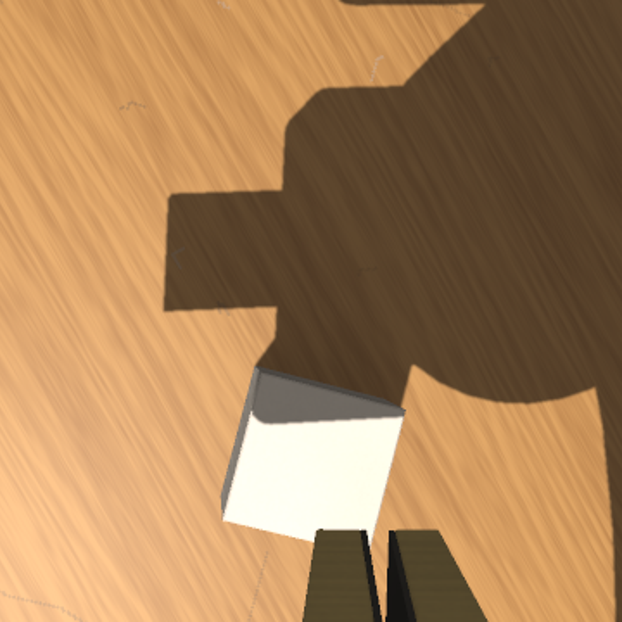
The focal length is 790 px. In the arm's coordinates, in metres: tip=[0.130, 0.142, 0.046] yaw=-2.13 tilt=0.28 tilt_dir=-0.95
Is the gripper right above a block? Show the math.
Block: pixel (310, 456)
Where the gripper would land: (305, 478)
Gap right in the picture ≈ 0.002 m
Gap up in the picture ≈ 0.005 m
Picture right, in the arm's axes = (cos(yaw), sin(yaw)) = (cos(-2.13), sin(-2.13)) = (-0.531, -0.848)
Picture up, in the arm's axes = (-sin(yaw), cos(yaw)) = (0.848, -0.531)
Move = gap right * picture right + gap up * picture up = 0.002 * (-0.531, -0.848) + 0.005 * (0.848, -0.531) = (0.003, -0.004) m
Target = tip + move = (0.130, 0.142) + (0.003, -0.004) = (0.133, 0.138) m
Length of the move = sqrt(0.003^2 + (-0.004)^2) = 0.005 m
Lined up (within 0.02 m)? 0.005 < 0.02, so yes
